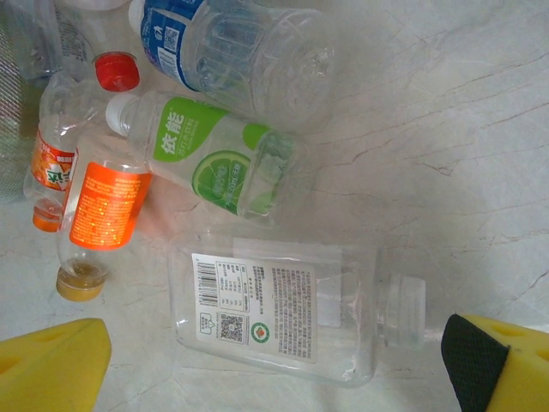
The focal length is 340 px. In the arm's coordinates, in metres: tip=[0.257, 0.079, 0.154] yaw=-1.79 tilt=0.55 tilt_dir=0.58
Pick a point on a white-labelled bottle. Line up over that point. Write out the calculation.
White-labelled bottle: pixel (283, 310)
Where the gripper would land: (349, 256)
Error right in the image ≈ -0.038 m
Error up in the image ≈ -0.035 m
Image right, in the arm's axes = (cos(yaw), sin(yaw)) = (cos(-1.79), sin(-1.79)) = (-0.217, -0.976)
Image up, in the arm's axes = (-sin(yaw), cos(yaw)) = (0.976, -0.217)
Move = error right × image right + error up × image up = -0.038 × (-0.217, -0.976) + (-0.035) × (0.976, -0.217) = (-0.026, 0.045) m
Target = tip + move = (0.257, 0.079) + (-0.026, 0.045) = (0.231, 0.124) m
Distance to move = √((-0.026)² + 0.045²) = 0.052 m
Lined up already (within 0.02 m)? 0.052 ≥ 0.02, so no
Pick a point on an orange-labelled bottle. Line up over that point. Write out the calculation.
Orange-labelled bottle: pixel (103, 210)
Where the gripper would land: (349, 256)
Error right in the image ≈ -0.184 m
Error up in the image ≈ 0.021 m
Image right, in the arm's axes = (cos(yaw), sin(yaw)) = (cos(-1.79), sin(-1.79)) = (-0.217, -0.976)
Image up, in the arm's axes = (-sin(yaw), cos(yaw)) = (0.976, -0.217)
Move = error right × image right + error up × image up = -0.184 × (-0.217, -0.976) + 0.021 × (0.976, -0.217) = (0.060, 0.175) m
Target = tip + move = (0.257, 0.079) + (0.060, 0.175) = (0.317, 0.254) m
Distance to move = √(0.060² + 0.175²) = 0.185 m
Lined up already (within 0.02 m)? 0.185 ≥ 0.02, so no
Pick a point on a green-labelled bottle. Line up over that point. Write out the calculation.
Green-labelled bottle: pixel (210, 154)
Where the gripper would land: (349, 256)
Error right in the image ≈ -0.080 m
Error up in the image ≈ 0.057 m
Image right, in the arm's axes = (cos(yaw), sin(yaw)) = (cos(-1.79), sin(-1.79)) = (-0.217, -0.976)
Image up, in the arm's axes = (-sin(yaw), cos(yaw)) = (0.976, -0.217)
Move = error right × image right + error up × image up = -0.080 × (-0.217, -0.976) + 0.057 × (0.976, -0.217) = (0.073, 0.066) m
Target = tip + move = (0.257, 0.079) + (0.073, 0.066) = (0.330, 0.145) m
Distance to move = √(0.073² + 0.066²) = 0.098 m
Lined up already (within 0.02 m)? 0.098 ≥ 0.02, so no
